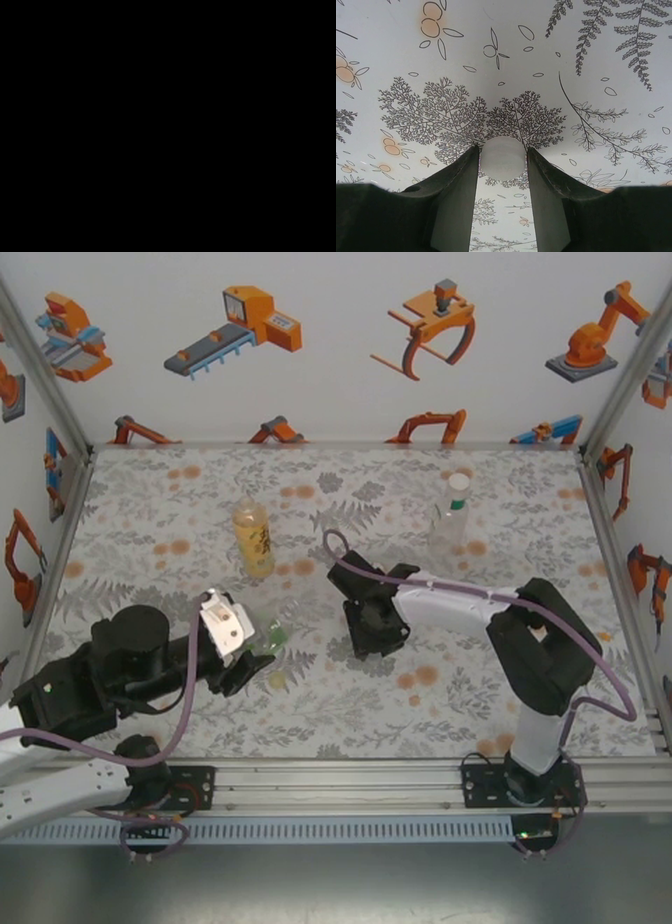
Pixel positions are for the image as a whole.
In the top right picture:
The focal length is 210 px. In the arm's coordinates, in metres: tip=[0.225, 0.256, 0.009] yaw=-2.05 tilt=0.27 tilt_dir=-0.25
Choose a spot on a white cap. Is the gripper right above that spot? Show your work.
White cap: at (503, 164)
Spot straight below the gripper: (502, 151)
Gap right in the picture ≈ 0.001 m
Gap up in the picture ≈ 0.002 m
Picture right, in the arm's axes = (cos(yaw), sin(yaw)) = (cos(-2.05), sin(-2.05)) = (-0.461, -0.887)
Picture up, in the arm's axes = (-sin(yaw), cos(yaw)) = (0.887, -0.461)
Move = gap right × picture right + gap up × picture up = 0.001 × (-0.461, -0.887) + 0.002 × (0.887, -0.461) = (0.001, -0.002) m
New position = tip + move = (0.225, 0.256) + (0.001, -0.002) = (0.226, 0.254) m
Distance to move = √(0.001² + (-0.002)²) = 0.002 m
Lined up (within 0.02 m)? 0.002 < 0.02, so yes
